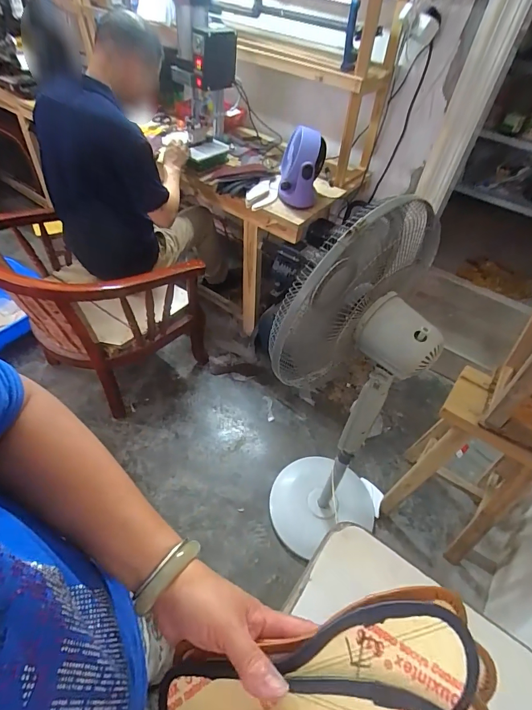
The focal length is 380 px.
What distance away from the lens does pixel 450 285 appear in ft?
6.262

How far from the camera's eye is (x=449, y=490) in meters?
1.433

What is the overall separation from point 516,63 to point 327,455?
7.163ft

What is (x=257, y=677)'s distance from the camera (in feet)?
0.826

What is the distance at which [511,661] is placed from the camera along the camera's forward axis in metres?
0.506

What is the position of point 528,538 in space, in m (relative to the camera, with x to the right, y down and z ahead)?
(0.856, 0.600, 1.225)

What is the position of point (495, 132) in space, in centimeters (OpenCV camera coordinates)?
(134.5, -130.4, 220.1)

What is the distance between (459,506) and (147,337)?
1.336 metres

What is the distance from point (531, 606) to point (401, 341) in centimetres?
93.1

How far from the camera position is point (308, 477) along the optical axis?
1488 mm

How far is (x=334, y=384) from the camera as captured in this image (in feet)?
6.069

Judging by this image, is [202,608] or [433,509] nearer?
[202,608]

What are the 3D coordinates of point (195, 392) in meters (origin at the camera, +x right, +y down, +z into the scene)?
(-0.326, 0.175, 1.737)

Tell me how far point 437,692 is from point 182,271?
1260 mm

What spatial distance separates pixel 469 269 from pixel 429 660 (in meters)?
2.180

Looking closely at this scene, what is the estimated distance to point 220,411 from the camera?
1.679 m

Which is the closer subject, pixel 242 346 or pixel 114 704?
pixel 114 704

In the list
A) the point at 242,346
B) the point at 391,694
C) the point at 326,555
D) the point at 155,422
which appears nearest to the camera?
the point at 391,694

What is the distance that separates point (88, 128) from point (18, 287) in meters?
0.600

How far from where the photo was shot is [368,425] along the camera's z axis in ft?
2.968

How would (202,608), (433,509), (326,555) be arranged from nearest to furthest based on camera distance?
1. (202,608)
2. (326,555)
3. (433,509)

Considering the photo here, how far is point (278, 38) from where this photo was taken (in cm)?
158.5

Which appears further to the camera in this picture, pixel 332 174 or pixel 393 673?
pixel 332 174
